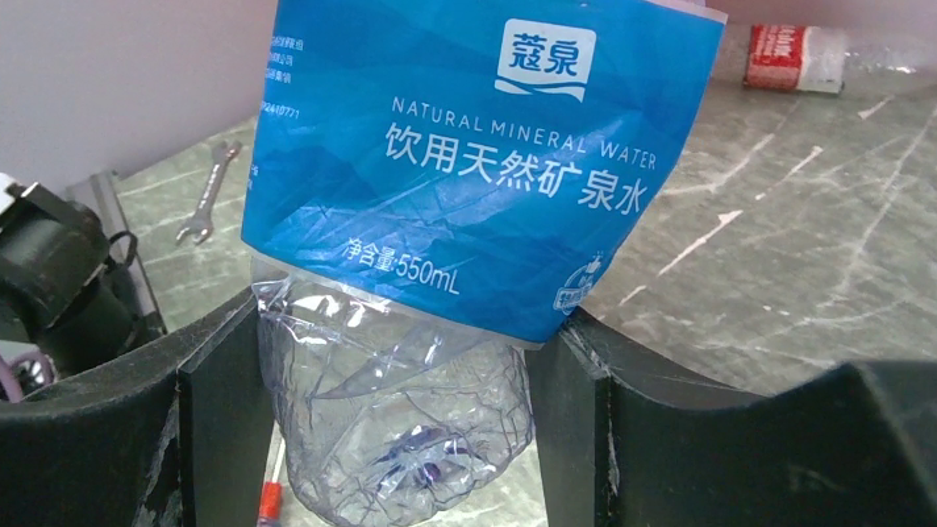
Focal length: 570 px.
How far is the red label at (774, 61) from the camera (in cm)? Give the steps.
Physical span ≈ 6.2 cm
Edge pixels: (771, 89), (779, 25)
Span in the image = √((779 − 771)² + (89 − 25)²) = 64 px
Depth = focal length × physical span / span in the image = 570 × 6.2 / 64 = 55.2 cm
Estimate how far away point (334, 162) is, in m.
0.109
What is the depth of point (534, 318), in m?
0.105
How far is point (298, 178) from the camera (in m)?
0.112
